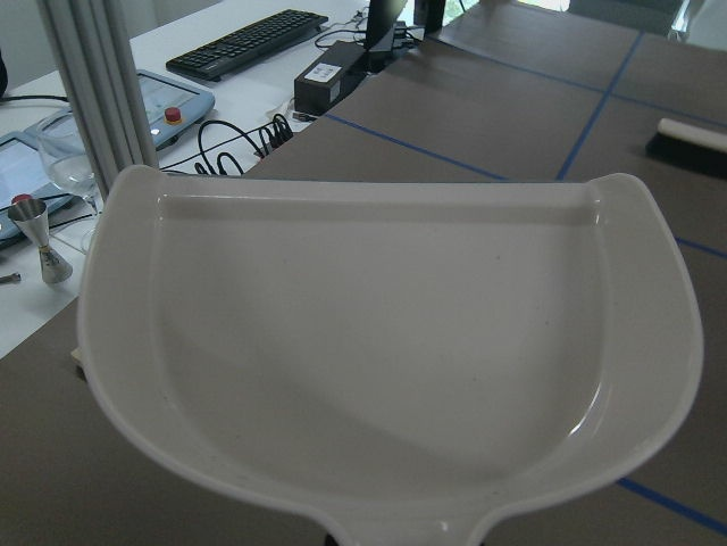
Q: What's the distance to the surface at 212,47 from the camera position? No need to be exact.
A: Measured from the camera, the surface at 212,47 is 122 cm away.
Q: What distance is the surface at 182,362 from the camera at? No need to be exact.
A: The surface at 182,362 is at a depth of 24 cm.
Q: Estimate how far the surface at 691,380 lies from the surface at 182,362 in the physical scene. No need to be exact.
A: Straight-line distance, the surface at 182,362 to the surface at 691,380: 21 cm.
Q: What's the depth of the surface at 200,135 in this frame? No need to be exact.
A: The surface at 200,135 lies at roughly 98 cm from the camera.
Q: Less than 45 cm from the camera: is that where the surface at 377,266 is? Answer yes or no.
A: yes
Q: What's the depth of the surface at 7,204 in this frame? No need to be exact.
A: The surface at 7,204 is at a depth of 80 cm.
